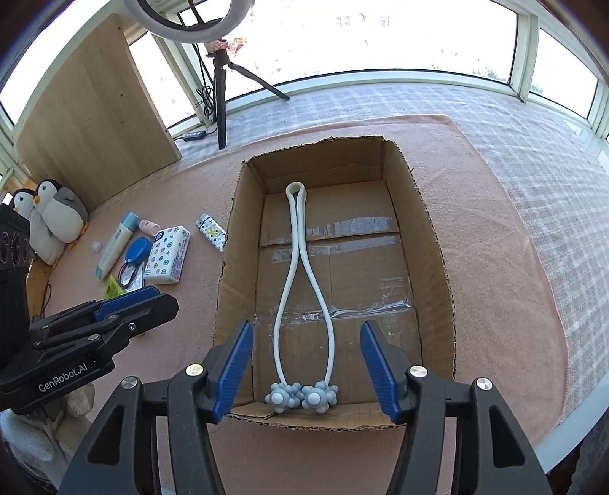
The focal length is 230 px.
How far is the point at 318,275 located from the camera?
0.770 feet

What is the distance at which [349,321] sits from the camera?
0.208 m

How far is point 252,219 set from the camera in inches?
9.96

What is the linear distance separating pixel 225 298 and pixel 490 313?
0.837 ft

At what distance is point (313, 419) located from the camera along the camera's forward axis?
140 millimetres

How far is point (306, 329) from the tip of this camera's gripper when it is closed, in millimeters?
87

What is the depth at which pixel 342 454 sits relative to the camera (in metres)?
0.160

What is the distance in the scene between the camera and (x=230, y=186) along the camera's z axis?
0.330 m

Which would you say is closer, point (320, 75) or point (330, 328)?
point (330, 328)

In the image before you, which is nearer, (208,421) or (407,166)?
(208,421)

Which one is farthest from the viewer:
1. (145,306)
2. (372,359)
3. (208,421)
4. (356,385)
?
(356,385)

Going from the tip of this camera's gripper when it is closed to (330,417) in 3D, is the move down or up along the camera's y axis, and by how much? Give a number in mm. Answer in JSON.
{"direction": "down", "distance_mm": 74}

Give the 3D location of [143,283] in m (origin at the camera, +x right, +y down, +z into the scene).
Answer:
(-0.238, 0.027, 0.285)

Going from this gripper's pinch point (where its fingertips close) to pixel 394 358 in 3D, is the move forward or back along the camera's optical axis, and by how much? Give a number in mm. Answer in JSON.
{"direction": "back", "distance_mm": 47}

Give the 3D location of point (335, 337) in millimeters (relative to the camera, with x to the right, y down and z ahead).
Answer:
(26, 65, 204)

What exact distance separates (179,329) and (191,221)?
16.1 centimetres

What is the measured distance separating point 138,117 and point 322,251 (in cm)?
46.3

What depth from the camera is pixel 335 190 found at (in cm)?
27.6

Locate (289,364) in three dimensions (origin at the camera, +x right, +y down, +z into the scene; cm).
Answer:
(-1.5, 9.1, 20.1)

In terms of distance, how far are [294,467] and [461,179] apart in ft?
1.281

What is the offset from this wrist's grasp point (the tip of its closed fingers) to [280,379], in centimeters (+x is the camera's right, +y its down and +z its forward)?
(-2.2, 6.0, 5.2)

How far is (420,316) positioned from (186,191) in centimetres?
39.0

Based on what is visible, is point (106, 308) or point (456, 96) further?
point (456, 96)

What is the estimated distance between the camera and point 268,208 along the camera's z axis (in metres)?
0.284

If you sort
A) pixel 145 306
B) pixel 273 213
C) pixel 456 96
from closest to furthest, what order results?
1. pixel 145 306
2. pixel 273 213
3. pixel 456 96

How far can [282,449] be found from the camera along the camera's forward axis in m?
0.171

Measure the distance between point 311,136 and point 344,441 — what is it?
0.411 m
